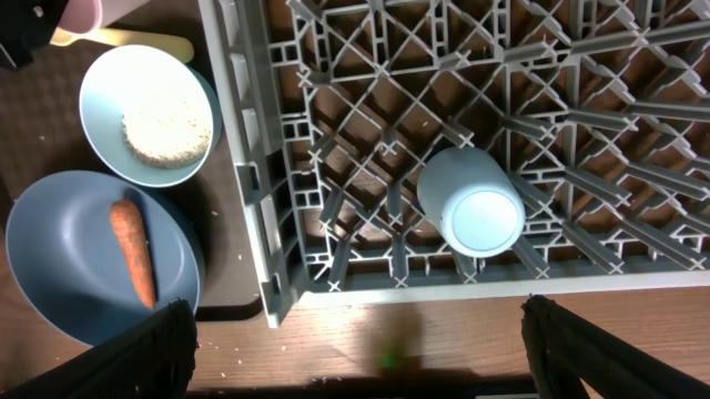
<question>How far are you from the carrot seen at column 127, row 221? Measure from the fingertips. Give it in cm. Don't use digits.</question>
<answer>Thirty-five centimetres</answer>
<question>Which side of the fingers is the bowl seen at column 134, row 72 on, and how far over? Give it in cm. Don't use digits.</question>
<answer>Nineteen centimetres to the left</answer>
<question>if the hand moves 50 centimetres straight ahead, does it still fall short of the bowl seen at column 134, row 72</question>
<answer>No</answer>
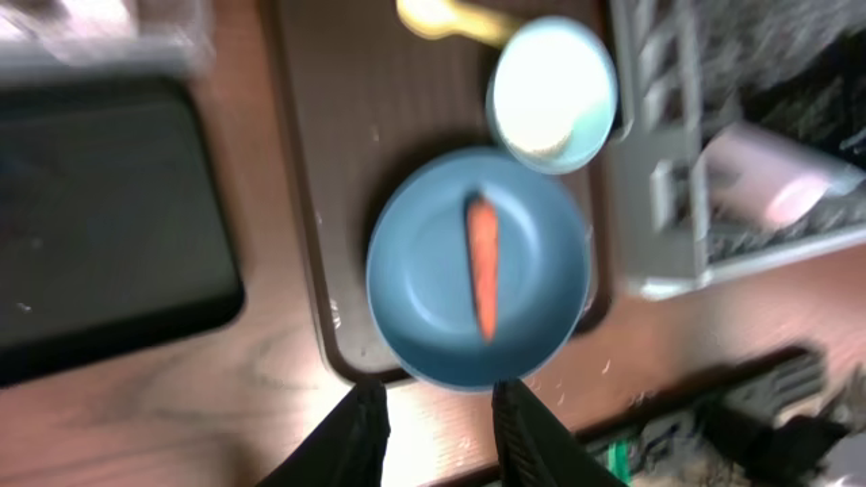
<question>How far are you from the carrot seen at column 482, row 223? Measure from the fingertips. Give it in cm. Don't use digits.</question>
<answer>Thirty centimetres</answer>
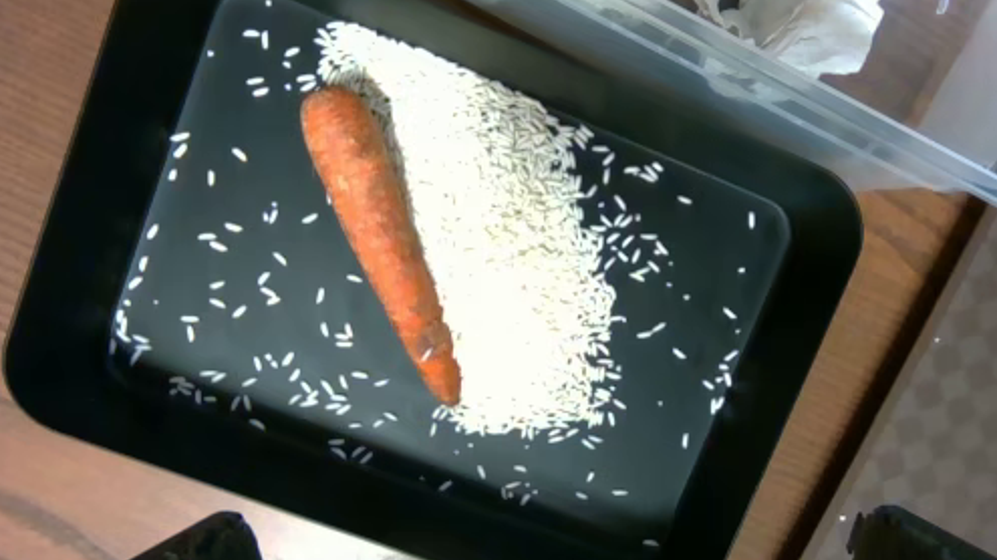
<question>How far are you from the carrot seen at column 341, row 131? Measure from the fingertips. Give it in cm. Don't use digits.</question>
<answer>Nineteen centimetres</answer>
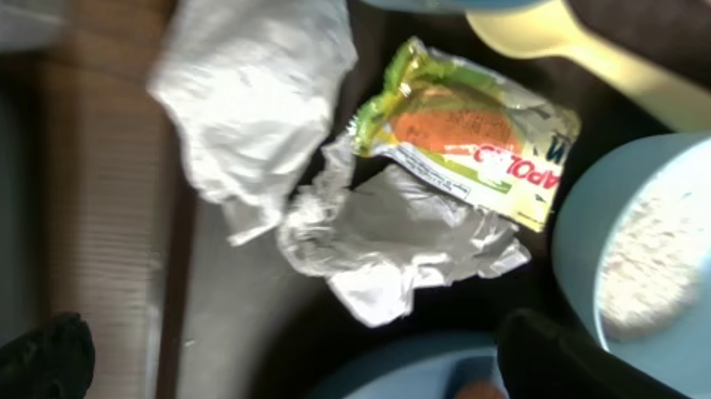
<question>How far are you from the bowl seen at column 701, row 356? Measure from the fingertips. Give it in cm. Don't use digits.</question>
<answer>Twenty-three centimetres</answer>
